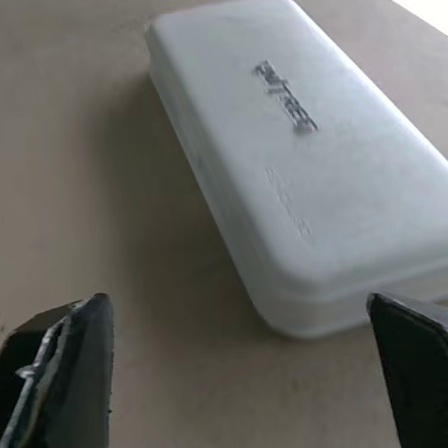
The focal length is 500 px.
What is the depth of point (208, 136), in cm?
20.2
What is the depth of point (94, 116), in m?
0.252
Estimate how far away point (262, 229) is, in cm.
16.7
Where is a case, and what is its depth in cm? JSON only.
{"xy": [317, 155], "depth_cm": 18.5}
